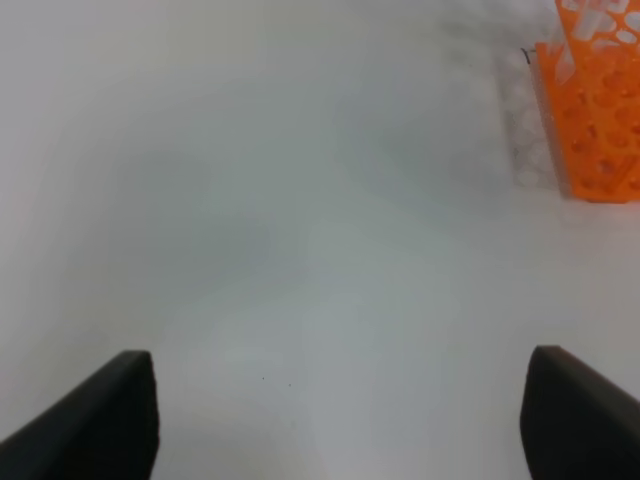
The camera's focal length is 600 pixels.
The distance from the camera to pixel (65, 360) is 34.6 cm.
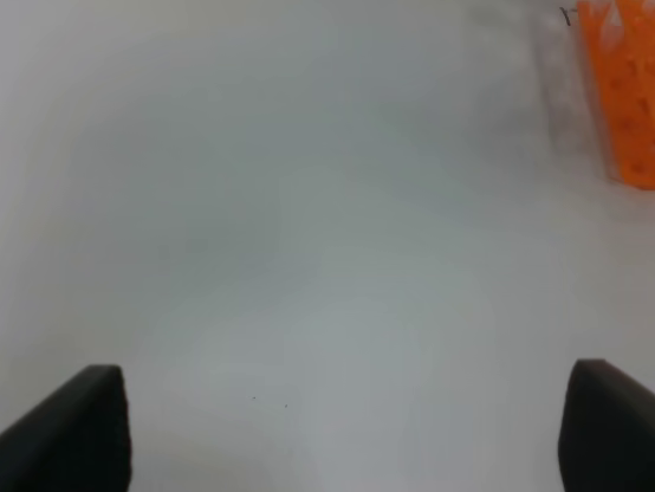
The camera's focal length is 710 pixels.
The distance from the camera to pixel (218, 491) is 32.1 cm.
